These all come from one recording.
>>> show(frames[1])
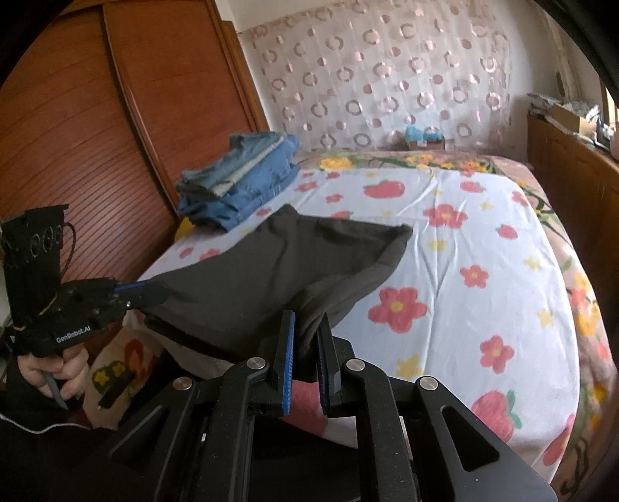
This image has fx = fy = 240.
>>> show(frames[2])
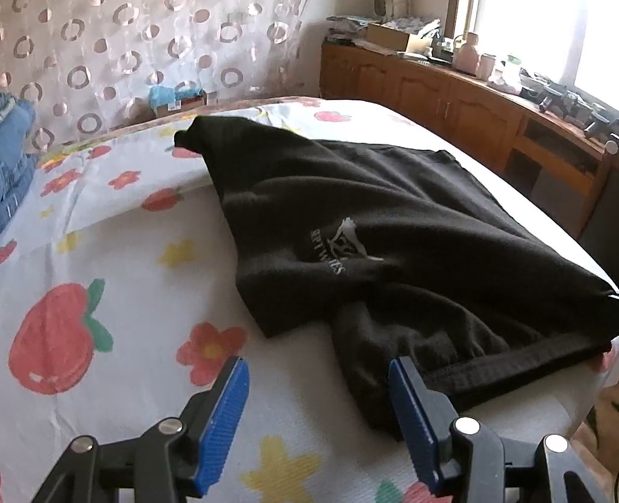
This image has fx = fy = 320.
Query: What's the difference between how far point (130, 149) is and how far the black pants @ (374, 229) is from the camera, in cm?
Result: Approximately 16.2 cm.
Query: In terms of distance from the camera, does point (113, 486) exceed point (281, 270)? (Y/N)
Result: N.
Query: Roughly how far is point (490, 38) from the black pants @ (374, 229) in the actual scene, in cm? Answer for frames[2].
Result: Approximately 198.9 cm.
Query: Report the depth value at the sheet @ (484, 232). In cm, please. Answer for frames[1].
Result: Approximately 25.0 cm.
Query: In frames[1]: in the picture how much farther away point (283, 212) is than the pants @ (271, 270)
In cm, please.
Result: Approximately 12.2 cm.
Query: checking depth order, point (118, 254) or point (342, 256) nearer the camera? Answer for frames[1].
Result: Point (342, 256).
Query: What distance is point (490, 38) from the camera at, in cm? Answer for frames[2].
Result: Approximately 132.1 cm.
